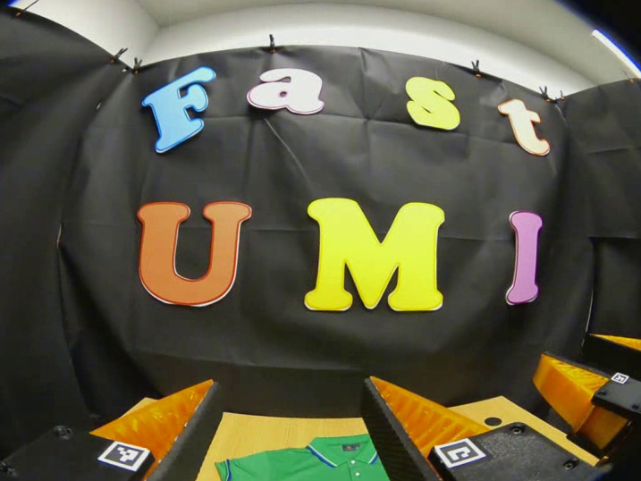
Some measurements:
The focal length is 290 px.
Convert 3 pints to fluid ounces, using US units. 48 US fluid ounces.
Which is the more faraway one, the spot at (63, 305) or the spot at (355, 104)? I think the spot at (355, 104).
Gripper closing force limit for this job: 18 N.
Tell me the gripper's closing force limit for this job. The closing force limit is 18 N.
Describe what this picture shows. A wide-angle view past gripper fingers shows a green collared shirt on a wooden table, in front of a black backdrop with colourful letters on it.
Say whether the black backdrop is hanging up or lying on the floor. The black backdrop is hanging up.
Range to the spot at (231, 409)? About 591 mm from the camera.
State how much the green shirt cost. Can't tell from the photo.
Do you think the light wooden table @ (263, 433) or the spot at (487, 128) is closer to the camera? Looks like the light wooden table @ (263, 433).
